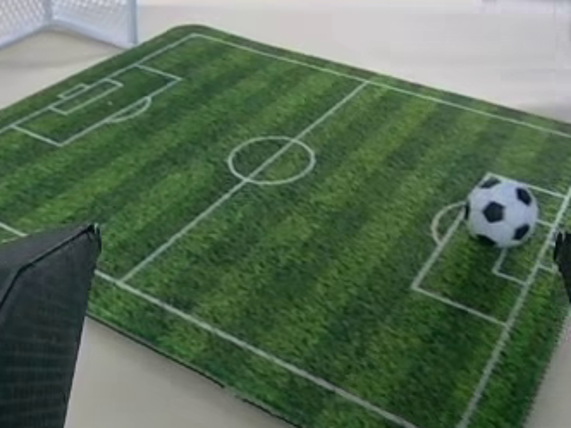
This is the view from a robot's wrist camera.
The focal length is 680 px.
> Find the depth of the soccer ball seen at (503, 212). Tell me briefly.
Its depth is about 22 cm.
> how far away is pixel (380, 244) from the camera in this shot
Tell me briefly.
Looks like 22 cm.
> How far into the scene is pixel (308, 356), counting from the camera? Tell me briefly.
Somewhere near 18 cm.
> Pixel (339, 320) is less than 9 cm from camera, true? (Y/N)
N
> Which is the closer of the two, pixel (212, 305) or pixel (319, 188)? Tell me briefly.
Closer: pixel (212, 305)
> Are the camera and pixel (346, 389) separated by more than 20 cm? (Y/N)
N
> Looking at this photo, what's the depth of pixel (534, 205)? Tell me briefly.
Roughly 22 cm.
